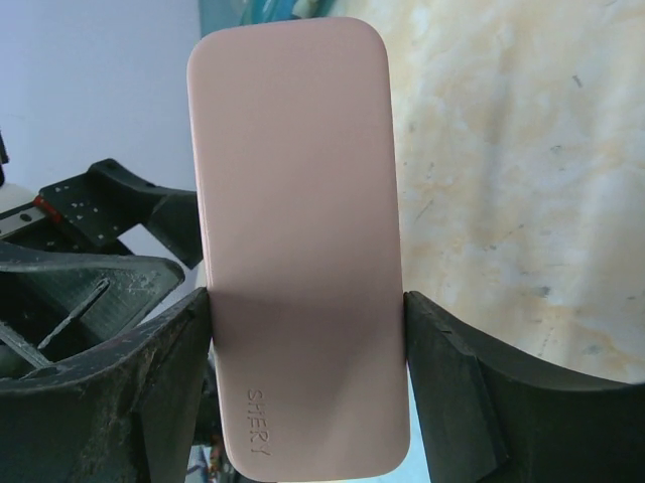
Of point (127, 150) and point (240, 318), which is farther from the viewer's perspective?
point (127, 150)

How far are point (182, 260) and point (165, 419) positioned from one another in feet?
0.648

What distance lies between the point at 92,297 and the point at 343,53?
152mm

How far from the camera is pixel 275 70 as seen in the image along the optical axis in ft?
0.419

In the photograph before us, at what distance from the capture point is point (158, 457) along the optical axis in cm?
9.3

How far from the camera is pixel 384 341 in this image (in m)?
0.133

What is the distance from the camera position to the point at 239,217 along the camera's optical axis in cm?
13.2

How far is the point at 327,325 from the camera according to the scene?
0.438ft

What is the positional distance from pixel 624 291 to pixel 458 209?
93mm

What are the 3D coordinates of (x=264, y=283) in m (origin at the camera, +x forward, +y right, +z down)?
(0.133, -0.019, 0.013)

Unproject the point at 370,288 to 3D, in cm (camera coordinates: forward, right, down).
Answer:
(13.2, 1.6, 1.5)

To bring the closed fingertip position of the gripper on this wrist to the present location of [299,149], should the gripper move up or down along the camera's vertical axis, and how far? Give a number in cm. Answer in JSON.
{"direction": "up", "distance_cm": 5.1}

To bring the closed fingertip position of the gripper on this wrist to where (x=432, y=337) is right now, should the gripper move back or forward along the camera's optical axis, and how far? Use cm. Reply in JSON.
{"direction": "back", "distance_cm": 3.5}

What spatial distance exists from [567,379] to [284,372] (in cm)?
9.0

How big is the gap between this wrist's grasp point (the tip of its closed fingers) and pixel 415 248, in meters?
0.123

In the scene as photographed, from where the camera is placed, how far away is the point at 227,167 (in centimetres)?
13.1

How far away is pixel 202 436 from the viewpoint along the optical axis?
0.483 meters

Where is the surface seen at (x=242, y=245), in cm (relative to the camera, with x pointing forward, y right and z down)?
(13.3, -2.7, 0.0)

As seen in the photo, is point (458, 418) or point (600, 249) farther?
point (600, 249)

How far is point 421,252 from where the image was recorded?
0.811 ft

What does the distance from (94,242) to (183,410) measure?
0.574 ft

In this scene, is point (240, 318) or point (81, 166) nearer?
point (240, 318)

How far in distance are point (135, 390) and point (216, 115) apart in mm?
88

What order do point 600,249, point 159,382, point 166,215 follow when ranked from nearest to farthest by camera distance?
point 159,382
point 600,249
point 166,215

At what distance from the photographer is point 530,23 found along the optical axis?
199 millimetres

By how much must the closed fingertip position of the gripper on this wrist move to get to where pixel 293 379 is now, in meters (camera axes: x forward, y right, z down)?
(-0.014, -0.006, 0.026)

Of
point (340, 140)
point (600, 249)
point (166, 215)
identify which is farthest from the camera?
point (166, 215)
